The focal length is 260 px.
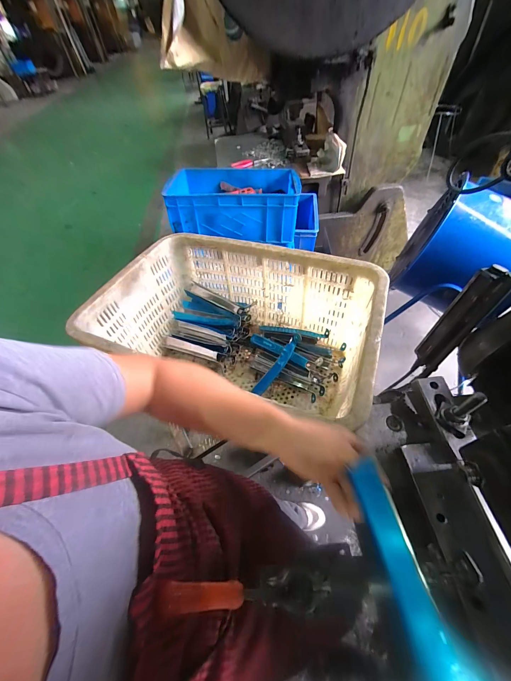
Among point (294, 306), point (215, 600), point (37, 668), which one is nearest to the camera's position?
point (37, 668)

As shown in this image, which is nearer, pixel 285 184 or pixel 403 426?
pixel 403 426

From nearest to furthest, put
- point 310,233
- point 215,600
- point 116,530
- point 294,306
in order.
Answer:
point 116,530, point 215,600, point 294,306, point 310,233

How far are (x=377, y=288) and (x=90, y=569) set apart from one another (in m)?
0.55

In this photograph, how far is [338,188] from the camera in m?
1.27

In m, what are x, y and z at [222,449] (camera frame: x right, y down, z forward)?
(-0.148, 0.489, 1.173)

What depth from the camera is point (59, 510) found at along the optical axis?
0.18 meters

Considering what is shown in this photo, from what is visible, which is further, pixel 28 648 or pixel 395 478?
pixel 395 478

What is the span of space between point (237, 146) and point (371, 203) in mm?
702

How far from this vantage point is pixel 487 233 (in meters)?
0.79

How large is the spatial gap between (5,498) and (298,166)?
51.37 inches

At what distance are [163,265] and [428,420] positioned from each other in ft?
2.25

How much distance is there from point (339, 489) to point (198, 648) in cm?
27.8

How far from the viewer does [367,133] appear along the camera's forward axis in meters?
1.09

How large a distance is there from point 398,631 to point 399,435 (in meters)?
0.35

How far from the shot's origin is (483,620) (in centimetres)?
31.4

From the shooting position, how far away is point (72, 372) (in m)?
0.23

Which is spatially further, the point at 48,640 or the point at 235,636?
the point at 235,636

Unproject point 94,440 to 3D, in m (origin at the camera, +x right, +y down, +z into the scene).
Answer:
(-0.141, 0.088, 0.229)

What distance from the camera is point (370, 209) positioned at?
129.6cm

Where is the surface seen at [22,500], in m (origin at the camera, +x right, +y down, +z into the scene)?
(-0.145, 0.099, 0.163)

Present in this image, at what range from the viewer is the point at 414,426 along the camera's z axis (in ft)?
1.55

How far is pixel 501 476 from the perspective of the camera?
239 mm
